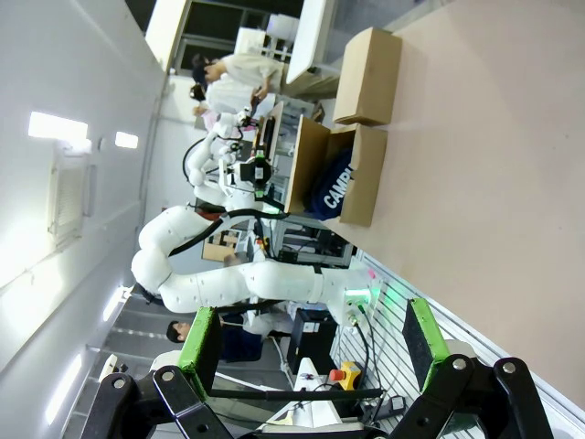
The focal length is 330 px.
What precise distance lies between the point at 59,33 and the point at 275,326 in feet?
9.67

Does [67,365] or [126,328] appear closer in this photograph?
[67,365]

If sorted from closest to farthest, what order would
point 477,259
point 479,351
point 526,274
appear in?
point 526,274 → point 477,259 → point 479,351

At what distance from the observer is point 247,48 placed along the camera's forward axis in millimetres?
4749

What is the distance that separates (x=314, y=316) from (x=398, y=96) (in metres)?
1.93

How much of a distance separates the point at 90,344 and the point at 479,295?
4307 mm

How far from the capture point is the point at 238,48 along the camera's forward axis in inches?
188.81

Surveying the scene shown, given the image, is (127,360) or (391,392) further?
(127,360)

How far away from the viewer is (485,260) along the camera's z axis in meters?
0.44

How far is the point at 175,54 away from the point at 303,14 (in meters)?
4.83

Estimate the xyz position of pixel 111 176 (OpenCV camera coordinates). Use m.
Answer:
(-2.336, -0.644, 3.850)

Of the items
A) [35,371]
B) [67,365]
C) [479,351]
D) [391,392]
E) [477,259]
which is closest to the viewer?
[477,259]

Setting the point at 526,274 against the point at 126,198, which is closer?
the point at 526,274

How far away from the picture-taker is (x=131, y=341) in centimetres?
390.9

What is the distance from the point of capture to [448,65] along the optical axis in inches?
21.99

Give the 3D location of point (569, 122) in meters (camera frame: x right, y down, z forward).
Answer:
(0.349, -0.131, 0.302)

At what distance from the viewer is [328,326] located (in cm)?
232.4

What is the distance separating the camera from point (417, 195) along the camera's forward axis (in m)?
0.64

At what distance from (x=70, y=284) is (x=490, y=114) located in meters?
3.57

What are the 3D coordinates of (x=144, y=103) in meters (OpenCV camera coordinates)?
(-2.394, -1.982, 4.827)

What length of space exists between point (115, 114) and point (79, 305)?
2287 mm

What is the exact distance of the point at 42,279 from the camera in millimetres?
2181

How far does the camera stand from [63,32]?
1.79 meters
